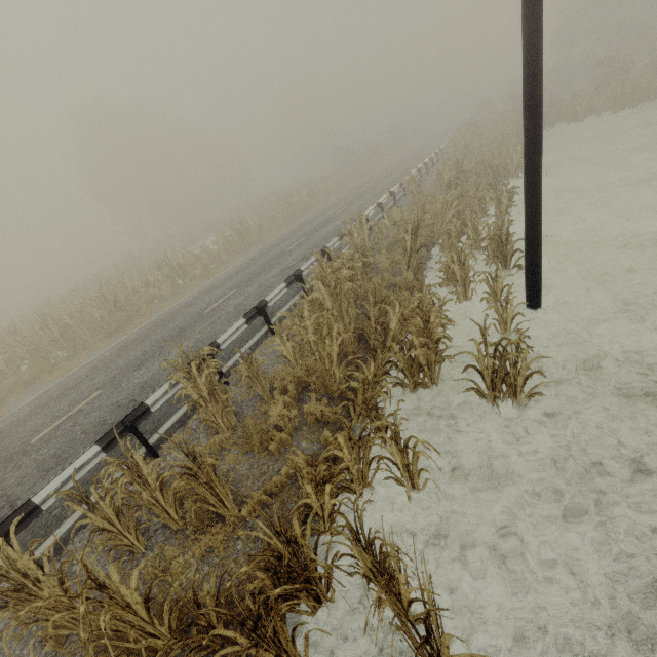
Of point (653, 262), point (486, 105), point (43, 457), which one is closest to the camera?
point (43, 457)

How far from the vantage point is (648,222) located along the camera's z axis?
9.38 m

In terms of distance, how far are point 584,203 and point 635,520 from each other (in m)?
12.3

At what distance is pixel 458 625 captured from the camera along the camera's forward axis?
3291 mm

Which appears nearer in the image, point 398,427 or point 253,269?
point 398,427

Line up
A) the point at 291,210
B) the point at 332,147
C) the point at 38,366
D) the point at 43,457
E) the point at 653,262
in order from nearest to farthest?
the point at 43,457
the point at 653,262
the point at 38,366
the point at 291,210
the point at 332,147

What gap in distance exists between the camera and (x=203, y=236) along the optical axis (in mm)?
34656

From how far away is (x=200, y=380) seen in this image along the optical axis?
18.1 feet

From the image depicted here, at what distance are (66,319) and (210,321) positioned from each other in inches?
322

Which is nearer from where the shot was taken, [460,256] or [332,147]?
[460,256]

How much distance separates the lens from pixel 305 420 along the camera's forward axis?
5.76 metres

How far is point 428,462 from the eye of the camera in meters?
4.92

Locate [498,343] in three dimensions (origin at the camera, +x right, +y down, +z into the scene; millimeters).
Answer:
(2362, 207, 4566)

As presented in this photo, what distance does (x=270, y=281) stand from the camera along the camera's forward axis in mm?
12609

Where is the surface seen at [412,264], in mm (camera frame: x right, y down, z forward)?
(2334, -1790, 9164)

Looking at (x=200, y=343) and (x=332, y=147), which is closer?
(x=200, y=343)

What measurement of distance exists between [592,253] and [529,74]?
599cm

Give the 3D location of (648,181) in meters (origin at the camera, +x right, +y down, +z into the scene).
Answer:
(11.56, -5.33, 11.88)
